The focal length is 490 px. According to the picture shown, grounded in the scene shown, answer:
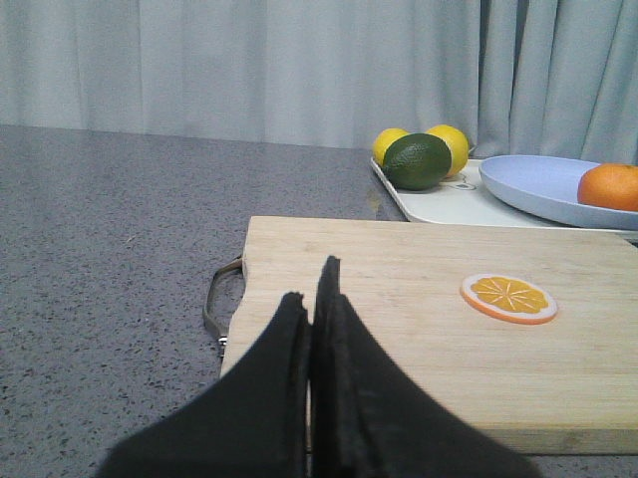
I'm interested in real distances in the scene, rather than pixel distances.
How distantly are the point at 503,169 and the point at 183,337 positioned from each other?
19.17 inches

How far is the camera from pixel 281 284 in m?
0.310

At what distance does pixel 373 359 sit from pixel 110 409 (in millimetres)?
178

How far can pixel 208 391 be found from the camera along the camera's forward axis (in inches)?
2.90

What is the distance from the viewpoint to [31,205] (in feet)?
1.473

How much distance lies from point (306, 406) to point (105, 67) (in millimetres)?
723

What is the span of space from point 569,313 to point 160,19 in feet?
2.056

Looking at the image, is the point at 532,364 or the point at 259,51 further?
the point at 259,51

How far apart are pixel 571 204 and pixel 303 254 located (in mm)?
275

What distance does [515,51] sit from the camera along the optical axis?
0.755 meters

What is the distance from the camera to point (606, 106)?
0.786m

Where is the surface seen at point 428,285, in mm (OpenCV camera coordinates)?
(72, 45, 324)

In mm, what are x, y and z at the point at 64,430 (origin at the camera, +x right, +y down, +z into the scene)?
(-107, 90, 207)

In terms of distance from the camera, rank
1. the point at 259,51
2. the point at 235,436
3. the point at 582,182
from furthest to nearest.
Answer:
the point at 259,51, the point at 582,182, the point at 235,436

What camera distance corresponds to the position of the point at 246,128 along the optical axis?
755 millimetres

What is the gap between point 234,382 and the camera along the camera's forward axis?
0.252 ft

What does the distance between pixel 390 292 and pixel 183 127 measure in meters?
0.533

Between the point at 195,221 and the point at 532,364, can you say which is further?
the point at 195,221

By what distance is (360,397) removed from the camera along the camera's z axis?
0.073 metres

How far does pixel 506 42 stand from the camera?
0.736 metres

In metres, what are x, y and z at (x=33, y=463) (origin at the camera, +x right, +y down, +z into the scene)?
(-0.111, 0.096, 0.190)

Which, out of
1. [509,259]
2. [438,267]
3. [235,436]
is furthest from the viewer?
[509,259]

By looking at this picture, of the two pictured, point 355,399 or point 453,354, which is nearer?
point 355,399
